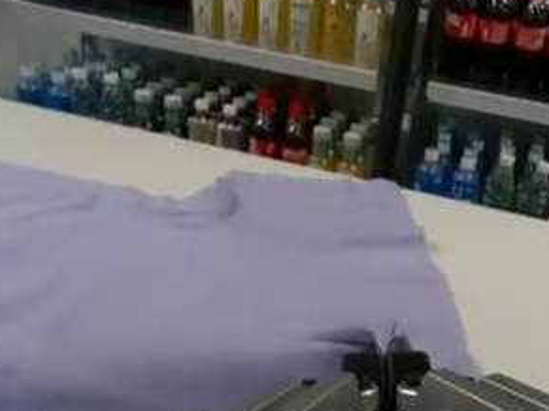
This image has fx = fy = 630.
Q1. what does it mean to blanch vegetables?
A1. Boil briefly, then chill in ice water

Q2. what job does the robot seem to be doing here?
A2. Folding or straightening a garment

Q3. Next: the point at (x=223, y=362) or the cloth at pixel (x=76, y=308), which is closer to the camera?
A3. the point at (x=223, y=362)

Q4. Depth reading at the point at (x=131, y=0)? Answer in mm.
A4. 1499 mm

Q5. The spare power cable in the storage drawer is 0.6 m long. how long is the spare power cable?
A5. 0.6 m

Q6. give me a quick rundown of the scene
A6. A light purple piece of fabric, probably a garment, is spread on a white table with dark gripper jaws at the bottom edge. Behind the table are shelves stocked with rows of bottled drinks in various colors.

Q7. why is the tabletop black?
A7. It isn't black, the tabletop is white.

